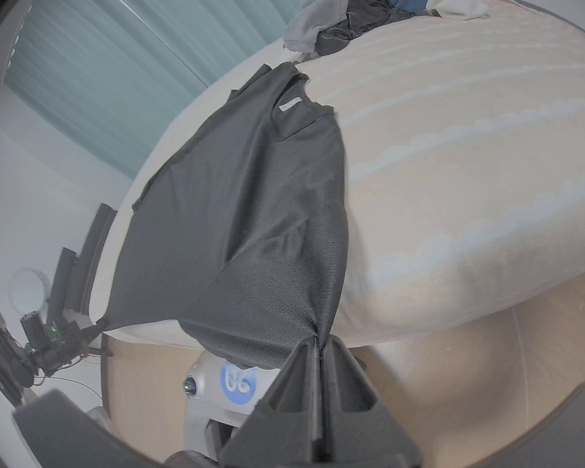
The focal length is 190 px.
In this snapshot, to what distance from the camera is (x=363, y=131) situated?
0.15 metres

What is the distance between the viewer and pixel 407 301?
0.10 meters

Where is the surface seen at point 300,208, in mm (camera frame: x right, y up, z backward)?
(6, 19, -142)

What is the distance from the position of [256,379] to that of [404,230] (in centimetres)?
33.2

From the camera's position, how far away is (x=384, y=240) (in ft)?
0.35

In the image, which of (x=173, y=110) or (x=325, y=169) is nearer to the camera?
(x=325, y=169)

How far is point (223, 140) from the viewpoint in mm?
290

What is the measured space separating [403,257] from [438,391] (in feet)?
1.56

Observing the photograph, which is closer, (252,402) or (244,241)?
(244,241)

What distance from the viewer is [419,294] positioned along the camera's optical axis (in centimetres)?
9.6

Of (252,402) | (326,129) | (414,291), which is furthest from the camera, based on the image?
(252,402)

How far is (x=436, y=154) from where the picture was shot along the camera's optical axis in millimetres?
108

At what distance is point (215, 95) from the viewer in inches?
27.15

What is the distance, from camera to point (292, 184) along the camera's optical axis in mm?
163

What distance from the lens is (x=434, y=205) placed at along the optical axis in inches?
3.84

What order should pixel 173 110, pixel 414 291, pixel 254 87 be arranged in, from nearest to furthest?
pixel 414 291, pixel 254 87, pixel 173 110

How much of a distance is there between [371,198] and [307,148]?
88 millimetres

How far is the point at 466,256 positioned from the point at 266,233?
0.14m

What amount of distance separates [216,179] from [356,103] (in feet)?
0.64

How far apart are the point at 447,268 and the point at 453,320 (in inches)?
2.30

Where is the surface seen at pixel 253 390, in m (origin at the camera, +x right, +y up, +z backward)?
(-0.074, -0.265, -0.270)

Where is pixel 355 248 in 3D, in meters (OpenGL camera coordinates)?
(0.040, -0.009, -0.116)

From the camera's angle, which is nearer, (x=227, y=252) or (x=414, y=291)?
(x=414, y=291)
